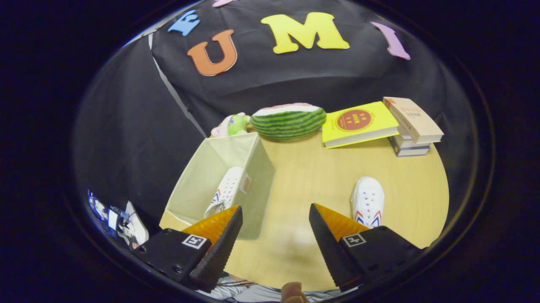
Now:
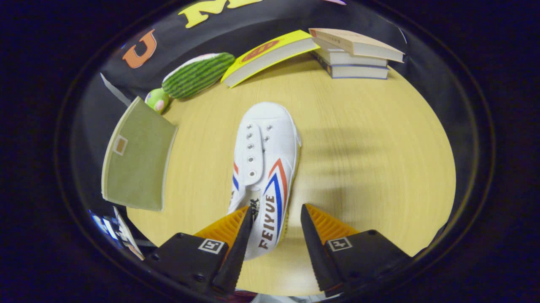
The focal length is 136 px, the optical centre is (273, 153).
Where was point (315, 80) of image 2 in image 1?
[387, 158]
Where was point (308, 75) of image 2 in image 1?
[382, 151]
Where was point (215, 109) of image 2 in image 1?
[320, 167]
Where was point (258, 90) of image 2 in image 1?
[354, 160]
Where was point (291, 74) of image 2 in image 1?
[372, 148]
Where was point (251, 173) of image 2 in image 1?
[368, 217]
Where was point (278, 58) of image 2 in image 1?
[372, 137]
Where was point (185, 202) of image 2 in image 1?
[293, 239]
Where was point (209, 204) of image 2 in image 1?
hidden
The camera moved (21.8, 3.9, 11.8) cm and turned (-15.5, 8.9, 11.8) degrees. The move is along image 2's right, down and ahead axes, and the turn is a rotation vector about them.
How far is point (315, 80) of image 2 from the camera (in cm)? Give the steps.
In image 1: (387, 158)
Lens distortion: too large to triangulate
Depth ≈ 25.9 cm
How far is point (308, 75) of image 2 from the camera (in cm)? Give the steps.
In image 1: (382, 151)
Lens distortion: too large to triangulate
Depth ≈ 27.3 cm
